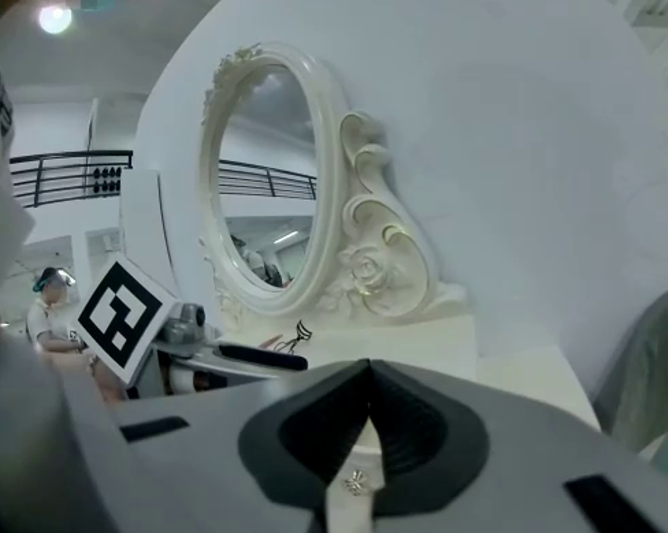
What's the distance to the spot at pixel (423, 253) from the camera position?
0.247 m
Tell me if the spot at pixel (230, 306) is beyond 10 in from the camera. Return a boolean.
True
